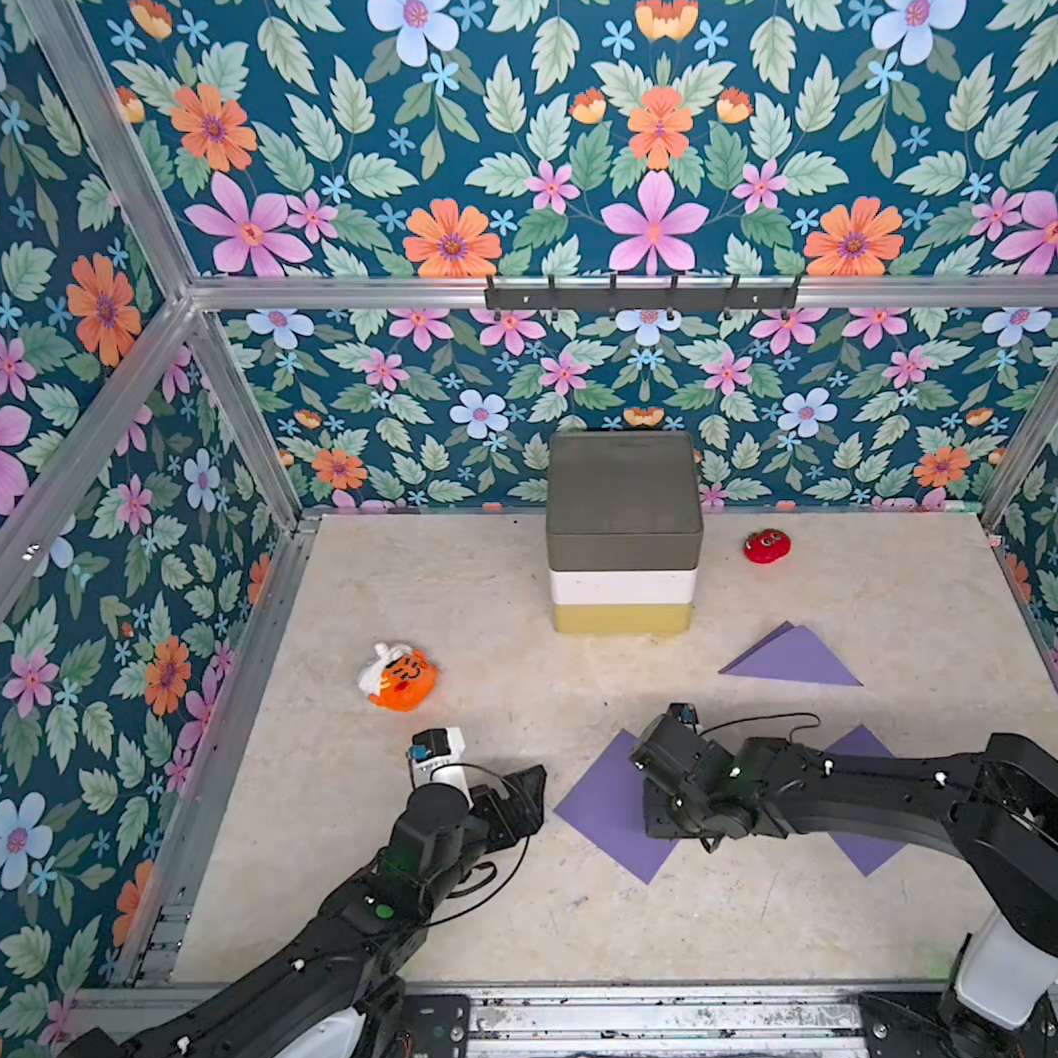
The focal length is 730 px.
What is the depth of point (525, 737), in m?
0.972
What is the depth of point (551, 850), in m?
0.878
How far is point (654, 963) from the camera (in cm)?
80.2
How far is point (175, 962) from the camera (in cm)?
81.0
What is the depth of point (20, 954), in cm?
71.3
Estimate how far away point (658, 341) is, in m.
1.029
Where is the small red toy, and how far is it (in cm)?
(765, 548), 113.9 cm
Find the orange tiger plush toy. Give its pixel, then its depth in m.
(398, 678), 0.964 m
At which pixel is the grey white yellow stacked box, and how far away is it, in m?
(626, 508), 1.189 m
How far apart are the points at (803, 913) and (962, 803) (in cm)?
41.4
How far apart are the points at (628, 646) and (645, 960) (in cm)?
41.1
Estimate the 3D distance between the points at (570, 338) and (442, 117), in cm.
30.9
